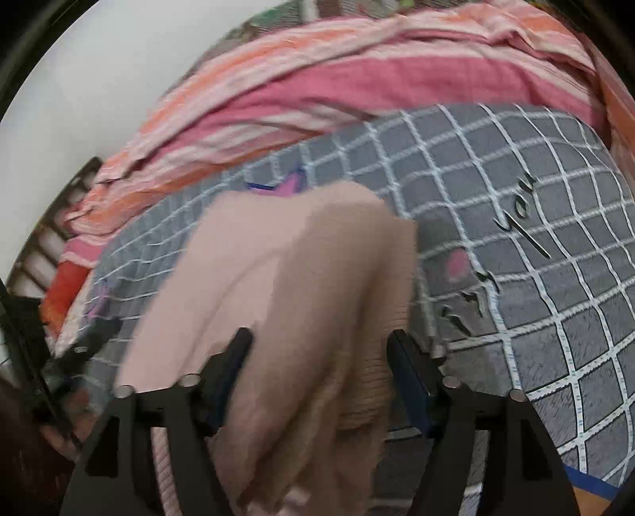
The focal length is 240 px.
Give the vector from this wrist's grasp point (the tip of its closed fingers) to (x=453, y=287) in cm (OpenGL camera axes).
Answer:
(8.0, 2.6, -0.7)

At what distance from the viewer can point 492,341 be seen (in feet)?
0.34

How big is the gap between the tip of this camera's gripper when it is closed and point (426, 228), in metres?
0.11

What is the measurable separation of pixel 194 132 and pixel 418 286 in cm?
38.6

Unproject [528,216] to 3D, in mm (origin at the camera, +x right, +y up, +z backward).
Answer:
(166, 44, -142)

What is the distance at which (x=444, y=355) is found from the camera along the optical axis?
108mm

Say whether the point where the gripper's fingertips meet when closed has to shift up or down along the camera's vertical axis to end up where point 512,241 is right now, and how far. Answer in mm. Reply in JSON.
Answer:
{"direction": "up", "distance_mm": 58}

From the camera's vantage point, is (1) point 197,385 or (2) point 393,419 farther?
(2) point 393,419

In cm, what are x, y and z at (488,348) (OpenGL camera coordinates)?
(8.6, -4.1, -10.1)

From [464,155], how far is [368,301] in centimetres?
16.9

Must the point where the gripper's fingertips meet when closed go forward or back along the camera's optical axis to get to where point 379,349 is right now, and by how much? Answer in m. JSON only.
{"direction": "back", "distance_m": 0.023}

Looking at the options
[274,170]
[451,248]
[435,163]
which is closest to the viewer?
[451,248]

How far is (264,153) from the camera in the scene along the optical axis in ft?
0.97

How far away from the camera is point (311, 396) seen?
89mm

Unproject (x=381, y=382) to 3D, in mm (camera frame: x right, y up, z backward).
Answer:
(27, -50, -100)

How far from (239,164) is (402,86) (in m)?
0.24

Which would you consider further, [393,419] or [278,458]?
[393,419]

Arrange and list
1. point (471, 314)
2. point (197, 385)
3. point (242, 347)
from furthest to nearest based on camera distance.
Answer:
point (471, 314)
point (242, 347)
point (197, 385)

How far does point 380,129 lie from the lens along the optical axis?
228 millimetres

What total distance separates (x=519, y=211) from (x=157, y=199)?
0.59 metres

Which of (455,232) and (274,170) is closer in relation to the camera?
(455,232)

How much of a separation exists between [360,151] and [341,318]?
205 mm

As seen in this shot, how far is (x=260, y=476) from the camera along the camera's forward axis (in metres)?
0.07

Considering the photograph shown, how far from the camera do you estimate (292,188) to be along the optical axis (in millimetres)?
267

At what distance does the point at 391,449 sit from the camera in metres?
0.09

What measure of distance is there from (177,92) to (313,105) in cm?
29.8

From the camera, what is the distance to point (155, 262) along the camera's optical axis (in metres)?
0.34
